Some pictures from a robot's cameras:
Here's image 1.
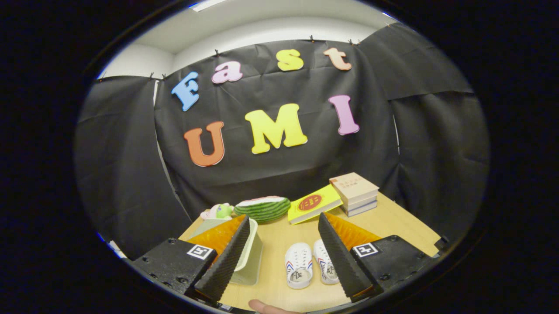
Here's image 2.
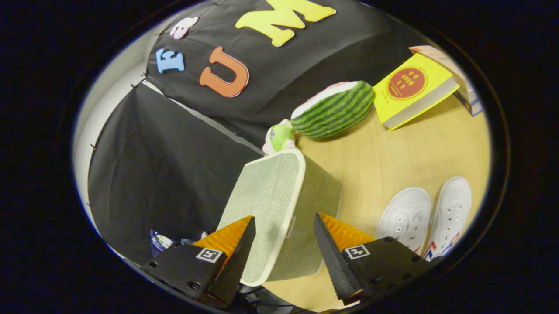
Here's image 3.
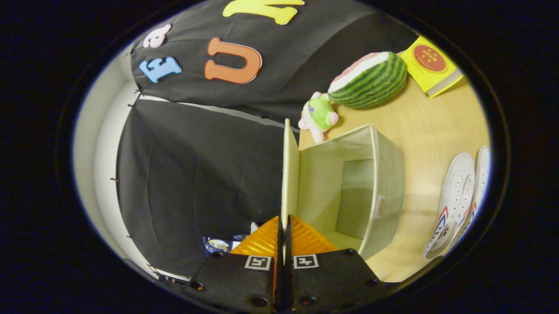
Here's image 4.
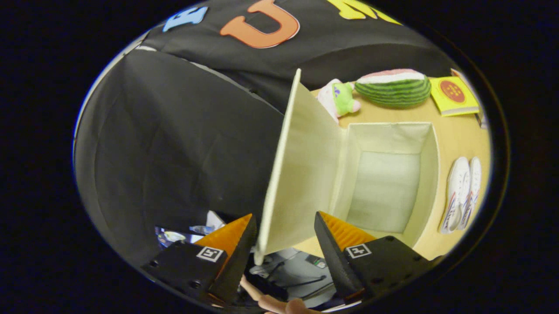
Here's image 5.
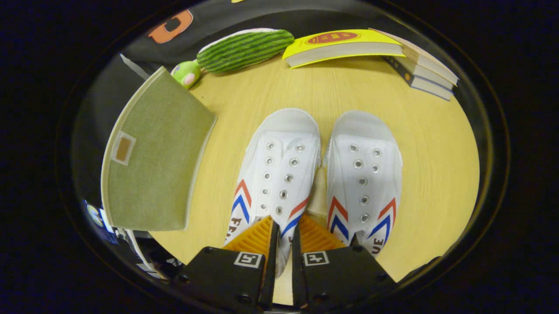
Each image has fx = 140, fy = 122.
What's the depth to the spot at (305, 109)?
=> It's about 21 cm away.
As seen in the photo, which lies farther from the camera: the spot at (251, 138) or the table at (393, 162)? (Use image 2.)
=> The spot at (251, 138), by depth.
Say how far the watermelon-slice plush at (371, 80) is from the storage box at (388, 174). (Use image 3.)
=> Around 25 cm.
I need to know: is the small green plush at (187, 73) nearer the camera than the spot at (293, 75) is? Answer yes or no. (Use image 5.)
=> No
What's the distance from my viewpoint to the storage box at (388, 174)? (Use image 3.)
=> Close to 18 cm.
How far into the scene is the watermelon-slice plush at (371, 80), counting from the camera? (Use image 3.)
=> About 23 cm from the camera.
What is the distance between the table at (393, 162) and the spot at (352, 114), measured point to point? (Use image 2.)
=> approx 18 cm
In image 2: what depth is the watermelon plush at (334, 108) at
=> About 32 cm.
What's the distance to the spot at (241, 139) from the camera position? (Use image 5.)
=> Its depth is about 22 cm.
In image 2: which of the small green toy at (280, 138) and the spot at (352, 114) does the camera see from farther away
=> The small green toy at (280, 138) is further away.
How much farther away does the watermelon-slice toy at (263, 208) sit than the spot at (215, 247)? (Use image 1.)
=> Looks like 55 cm.
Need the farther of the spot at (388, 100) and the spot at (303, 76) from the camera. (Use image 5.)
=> That would be the spot at (303, 76).
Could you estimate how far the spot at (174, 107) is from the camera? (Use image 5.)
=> Estimated at 15 cm.
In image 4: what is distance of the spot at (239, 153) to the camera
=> 86 cm from the camera.
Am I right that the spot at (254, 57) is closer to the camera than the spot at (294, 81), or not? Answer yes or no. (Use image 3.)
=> Yes
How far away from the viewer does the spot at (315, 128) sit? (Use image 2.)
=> Estimated at 39 cm.
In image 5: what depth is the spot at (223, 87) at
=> Depth: 30 cm.
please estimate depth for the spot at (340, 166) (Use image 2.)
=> Maybe 36 cm.
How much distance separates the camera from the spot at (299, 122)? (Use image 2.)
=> 41 cm, roughly.
